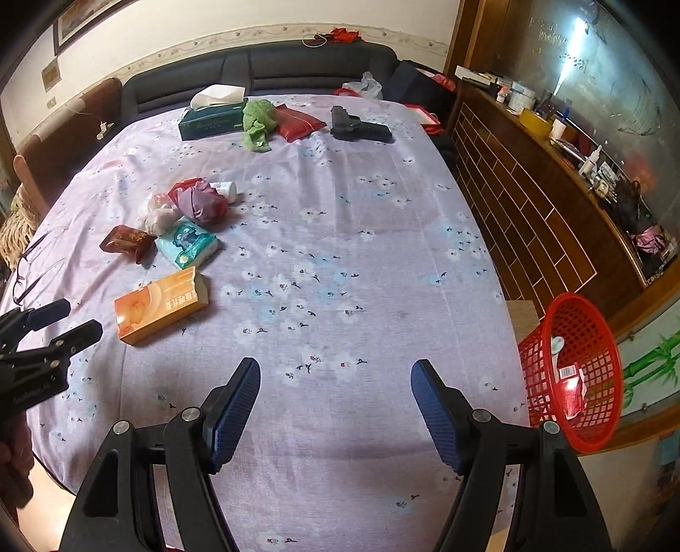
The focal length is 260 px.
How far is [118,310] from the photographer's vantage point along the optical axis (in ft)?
0.65

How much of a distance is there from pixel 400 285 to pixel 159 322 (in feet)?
0.80

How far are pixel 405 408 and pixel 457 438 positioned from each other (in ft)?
0.49

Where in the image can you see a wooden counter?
(553, 178)

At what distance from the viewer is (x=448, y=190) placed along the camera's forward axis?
14.17 inches

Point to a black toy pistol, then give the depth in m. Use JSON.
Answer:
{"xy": [357, 125], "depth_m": 0.419}

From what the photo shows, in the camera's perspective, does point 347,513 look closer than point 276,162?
Yes

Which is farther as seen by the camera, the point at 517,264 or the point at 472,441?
the point at 517,264

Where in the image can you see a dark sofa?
(255, 68)

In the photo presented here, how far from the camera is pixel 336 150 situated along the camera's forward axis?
1.309 feet

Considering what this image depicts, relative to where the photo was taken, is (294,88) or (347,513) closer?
(347,513)

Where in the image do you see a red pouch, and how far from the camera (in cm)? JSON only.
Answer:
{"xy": [298, 123], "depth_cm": 41.4}

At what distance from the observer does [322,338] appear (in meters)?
0.23

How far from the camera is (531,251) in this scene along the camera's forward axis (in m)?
0.58

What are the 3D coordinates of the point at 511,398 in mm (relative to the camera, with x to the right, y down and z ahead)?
(179, 108, 206)

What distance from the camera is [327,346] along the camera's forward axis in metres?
0.23

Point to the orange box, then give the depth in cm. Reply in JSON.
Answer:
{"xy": [162, 304], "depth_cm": 20.9}

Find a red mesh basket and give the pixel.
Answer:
(570, 370)

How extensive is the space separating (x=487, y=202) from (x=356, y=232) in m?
0.72

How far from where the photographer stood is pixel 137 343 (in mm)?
208

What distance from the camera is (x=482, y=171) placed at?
29.99 inches

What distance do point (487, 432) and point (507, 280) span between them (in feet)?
2.67

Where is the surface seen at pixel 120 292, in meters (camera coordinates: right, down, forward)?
(-0.258, -0.001, 0.234)
